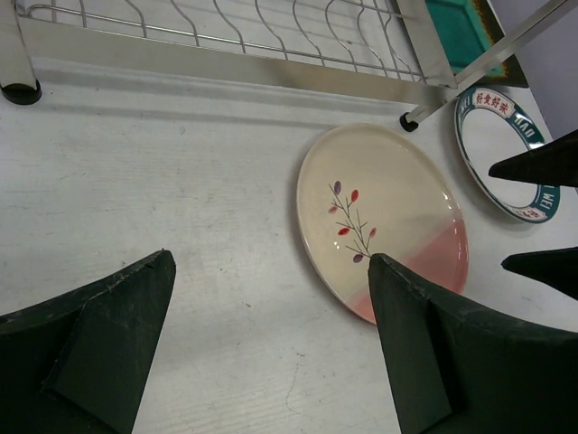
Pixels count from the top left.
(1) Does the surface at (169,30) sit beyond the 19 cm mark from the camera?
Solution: yes
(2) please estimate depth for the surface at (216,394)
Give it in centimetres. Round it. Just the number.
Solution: 24
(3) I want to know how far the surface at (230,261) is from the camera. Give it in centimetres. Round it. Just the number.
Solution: 28
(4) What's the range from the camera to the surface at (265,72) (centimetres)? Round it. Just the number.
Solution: 27
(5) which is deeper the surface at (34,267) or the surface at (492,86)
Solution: surface at (492,86)
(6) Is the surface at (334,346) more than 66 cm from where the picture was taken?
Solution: no
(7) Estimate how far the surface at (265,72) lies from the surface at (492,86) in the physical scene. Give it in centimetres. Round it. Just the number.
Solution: 45
